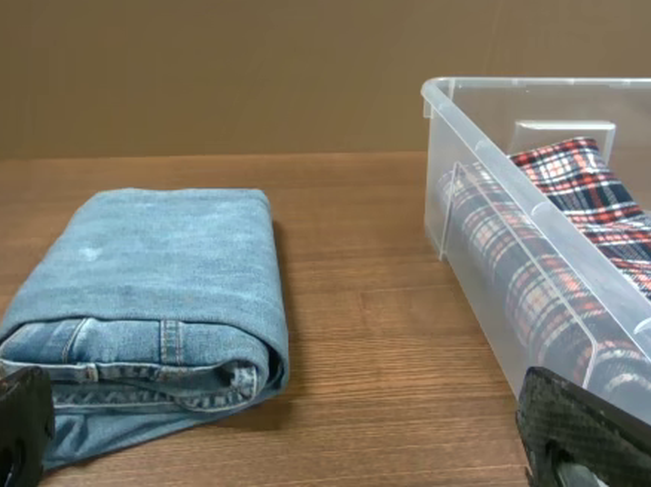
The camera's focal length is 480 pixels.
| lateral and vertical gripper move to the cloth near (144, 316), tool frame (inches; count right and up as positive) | [-3.3, -4.0] |
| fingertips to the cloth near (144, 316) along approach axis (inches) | 6.2 |
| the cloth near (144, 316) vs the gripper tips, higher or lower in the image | higher |
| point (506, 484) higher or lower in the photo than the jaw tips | lower |
